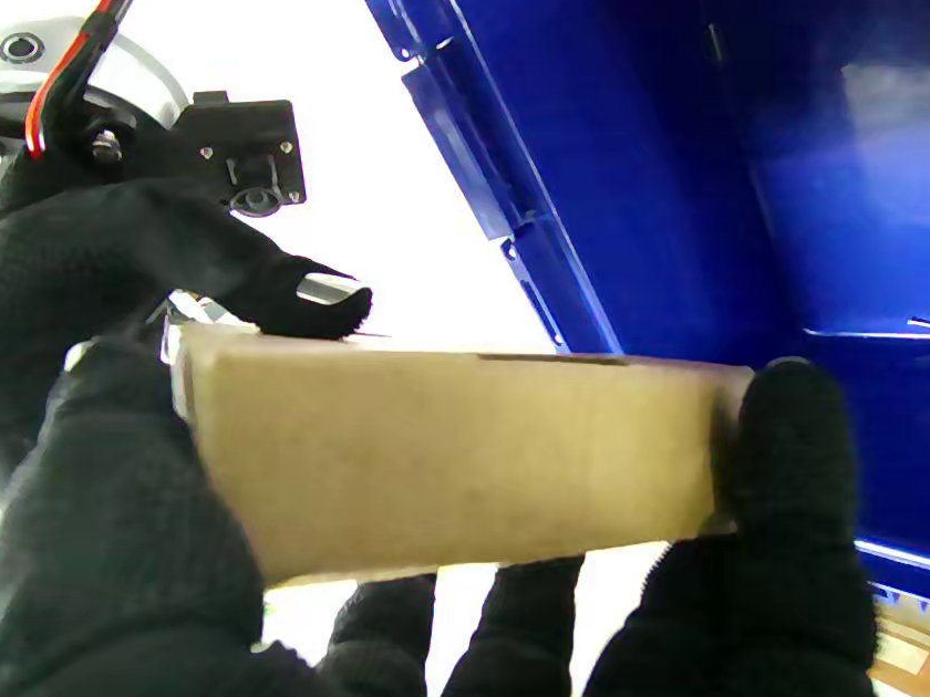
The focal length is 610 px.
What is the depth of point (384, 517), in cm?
8.9
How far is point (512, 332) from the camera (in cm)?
58.0
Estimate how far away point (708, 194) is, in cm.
29.1
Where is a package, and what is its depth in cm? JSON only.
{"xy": [403, 459], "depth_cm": 9.0}
